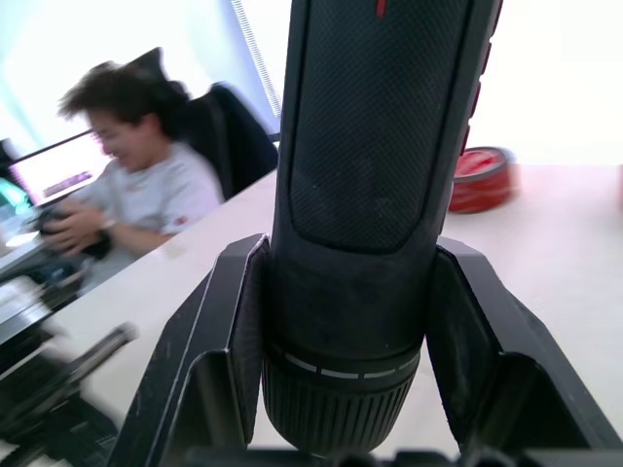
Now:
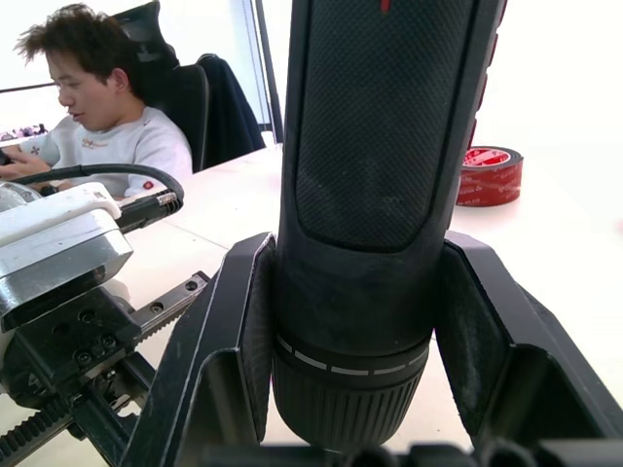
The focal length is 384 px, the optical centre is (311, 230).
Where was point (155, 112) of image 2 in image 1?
[180, 148]
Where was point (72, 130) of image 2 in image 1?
[115, 177]
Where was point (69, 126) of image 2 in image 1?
[112, 174]
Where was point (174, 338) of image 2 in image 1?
on the gripper
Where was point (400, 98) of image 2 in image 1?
on the gripper
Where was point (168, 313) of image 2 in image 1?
hidden
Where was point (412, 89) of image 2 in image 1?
on the gripper
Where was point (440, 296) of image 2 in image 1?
on the gripper
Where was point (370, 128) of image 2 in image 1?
on the gripper
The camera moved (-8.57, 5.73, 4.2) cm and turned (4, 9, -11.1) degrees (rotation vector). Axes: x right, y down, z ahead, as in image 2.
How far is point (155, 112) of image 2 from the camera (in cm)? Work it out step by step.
Match in image 1: (180, 148)
Lens distortion: small
Without the rotation = (180, 148) rotated by (-4, -9, 11.1) degrees = (128, 140)
Disparity in y = 140 - 112 = 28 px
Pixels from centre = 140 - 230 = -90 px
Depth = (focal length * move down - pixels from centre * move ahead) / disparity = (384 * 5.73 - (-90) * 4.2) / 28 = (2200.32 - (-378)) / 28 = 2578.32 / 28 = 92.1 cm
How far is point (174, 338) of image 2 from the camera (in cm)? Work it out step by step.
Match in image 1: it moves with the camera, so can't triangulate
Depth by eye: about 6.2 cm
